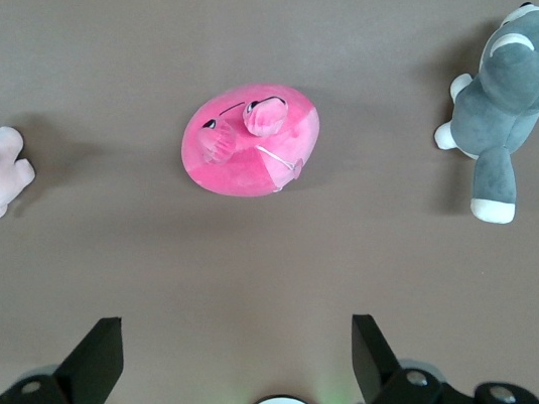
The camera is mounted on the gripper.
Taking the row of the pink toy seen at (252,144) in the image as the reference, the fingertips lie below it.
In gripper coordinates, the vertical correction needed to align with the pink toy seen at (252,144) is 2.7in up.
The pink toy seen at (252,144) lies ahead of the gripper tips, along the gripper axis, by 11.9in.
